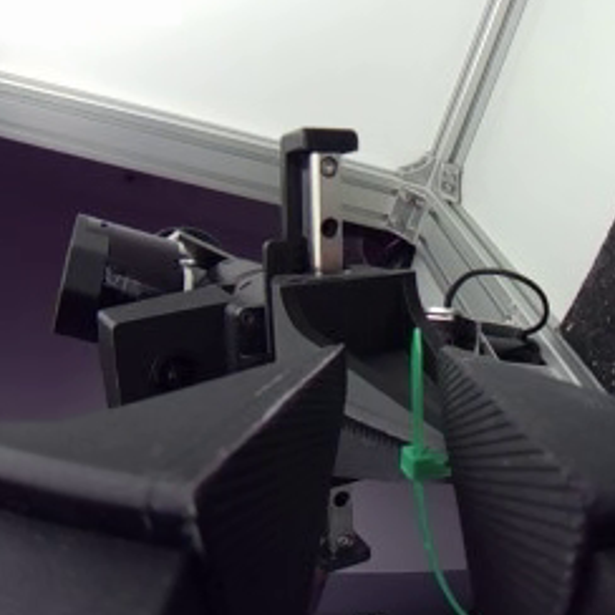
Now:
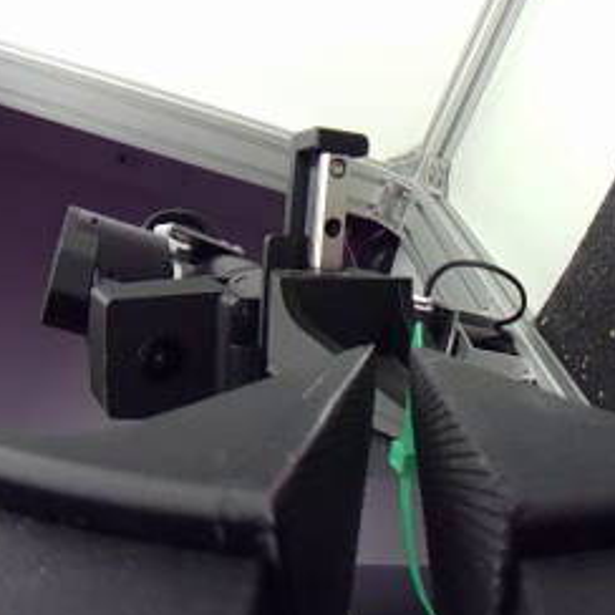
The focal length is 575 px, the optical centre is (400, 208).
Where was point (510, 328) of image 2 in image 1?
[535, 337]
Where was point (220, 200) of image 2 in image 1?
[226, 218]
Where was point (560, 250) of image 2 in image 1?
[582, 255]
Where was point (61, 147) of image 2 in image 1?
[68, 171]
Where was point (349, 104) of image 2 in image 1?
[355, 113]
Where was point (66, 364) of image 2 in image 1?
[84, 386]
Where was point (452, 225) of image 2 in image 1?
[468, 233]
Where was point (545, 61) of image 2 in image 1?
[553, 60]
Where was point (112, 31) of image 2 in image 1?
[110, 56]
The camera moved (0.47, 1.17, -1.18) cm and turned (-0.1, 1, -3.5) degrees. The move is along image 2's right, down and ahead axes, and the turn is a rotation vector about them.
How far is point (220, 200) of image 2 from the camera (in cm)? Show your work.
Match in image 1: (226, 218)
Lens distortion: small
Without the rotation = (226, 218) rotated by (0.1, -1, 3.5) degrees = (215, 206)
Parallax in y = 206 - 200 = 6 px, too small to triangulate
Estimated depth ≈ 296.4 cm
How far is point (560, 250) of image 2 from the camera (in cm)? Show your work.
Match in image 1: (582, 255)
Lens distortion: too large to triangulate
Estimated depth ≈ 53.9 cm
